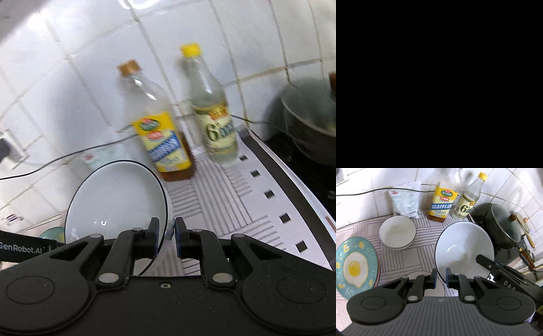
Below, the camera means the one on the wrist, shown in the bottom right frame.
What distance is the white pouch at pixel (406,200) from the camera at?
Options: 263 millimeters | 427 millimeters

263 millimeters

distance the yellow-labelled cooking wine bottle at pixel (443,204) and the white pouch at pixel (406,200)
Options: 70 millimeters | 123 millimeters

123 millimeters

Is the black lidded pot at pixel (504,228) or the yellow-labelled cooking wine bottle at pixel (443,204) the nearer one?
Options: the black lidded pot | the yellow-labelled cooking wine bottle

the yellow-labelled cooking wine bottle

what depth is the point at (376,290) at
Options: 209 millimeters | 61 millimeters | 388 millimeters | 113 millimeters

61 millimeters

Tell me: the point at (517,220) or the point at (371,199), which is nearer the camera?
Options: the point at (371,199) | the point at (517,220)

the point at (371,199)

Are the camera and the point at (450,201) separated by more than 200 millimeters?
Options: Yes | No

Yes

